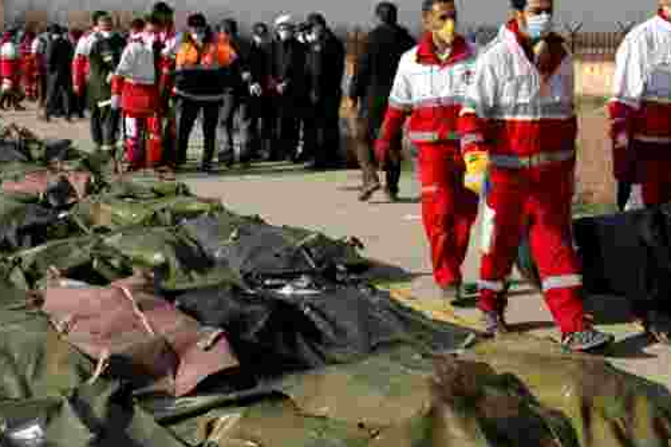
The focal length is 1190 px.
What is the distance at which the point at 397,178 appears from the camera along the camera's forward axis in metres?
11.2

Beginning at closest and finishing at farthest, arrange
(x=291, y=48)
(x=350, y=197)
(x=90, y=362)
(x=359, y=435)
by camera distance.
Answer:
1. (x=359, y=435)
2. (x=90, y=362)
3. (x=350, y=197)
4. (x=291, y=48)

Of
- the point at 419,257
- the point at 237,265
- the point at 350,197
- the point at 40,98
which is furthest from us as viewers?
the point at 40,98

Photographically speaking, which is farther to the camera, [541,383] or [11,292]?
[11,292]

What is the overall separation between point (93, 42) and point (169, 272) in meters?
10.5

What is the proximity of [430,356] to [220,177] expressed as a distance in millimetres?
8692

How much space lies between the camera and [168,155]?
543 inches

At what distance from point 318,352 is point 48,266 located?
1.83m

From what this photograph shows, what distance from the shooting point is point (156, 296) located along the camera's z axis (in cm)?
538

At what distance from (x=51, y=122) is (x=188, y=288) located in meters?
16.1

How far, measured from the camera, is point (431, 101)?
294 inches

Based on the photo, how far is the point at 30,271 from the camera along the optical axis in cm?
640

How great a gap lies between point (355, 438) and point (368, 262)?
3.68m

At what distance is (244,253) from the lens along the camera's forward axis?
275 inches

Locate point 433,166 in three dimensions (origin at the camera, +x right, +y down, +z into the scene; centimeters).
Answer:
(60, -35, 731)

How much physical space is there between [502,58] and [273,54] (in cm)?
886

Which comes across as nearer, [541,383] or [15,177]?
[541,383]

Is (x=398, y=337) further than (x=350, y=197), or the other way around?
(x=350, y=197)

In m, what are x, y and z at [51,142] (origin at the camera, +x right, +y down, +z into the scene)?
(-3.03, -0.87, 12.81)

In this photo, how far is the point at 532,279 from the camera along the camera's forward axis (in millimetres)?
7041

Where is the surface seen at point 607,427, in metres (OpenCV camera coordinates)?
(0.94, 0.70, 4.09)

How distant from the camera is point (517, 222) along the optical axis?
6.09 m

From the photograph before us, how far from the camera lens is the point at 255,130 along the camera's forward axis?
1474 cm
